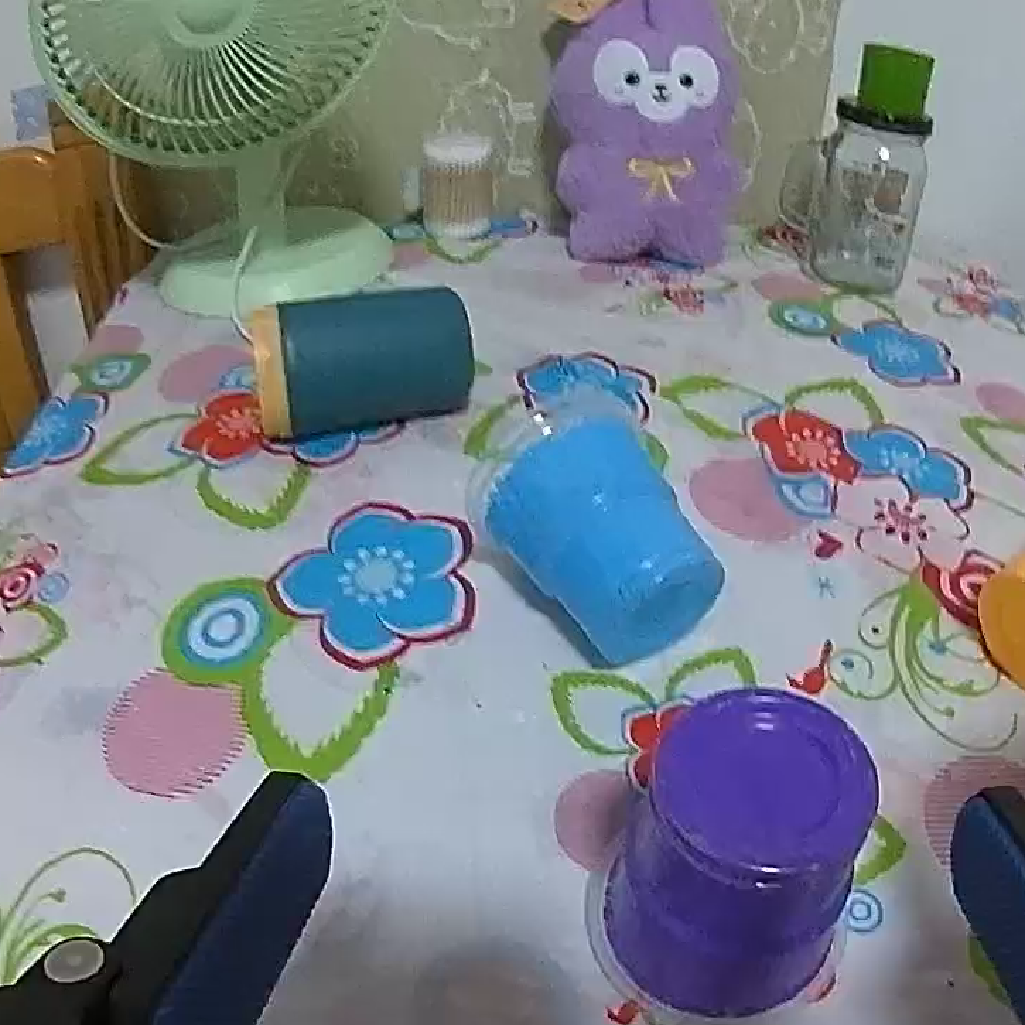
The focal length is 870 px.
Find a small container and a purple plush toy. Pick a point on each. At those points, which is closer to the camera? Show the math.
Small container: at (567, 494), depth ≈ 30.3 cm
Purple plush toy: at (645, 78), depth ≈ 55.5 cm
Comparison: 30.3 < 55.5
Closer: small container
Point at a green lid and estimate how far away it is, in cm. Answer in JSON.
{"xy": [897, 78], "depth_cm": 52.3}
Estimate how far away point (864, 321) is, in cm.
58.2
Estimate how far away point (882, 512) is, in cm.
40.7
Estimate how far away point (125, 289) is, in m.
0.54
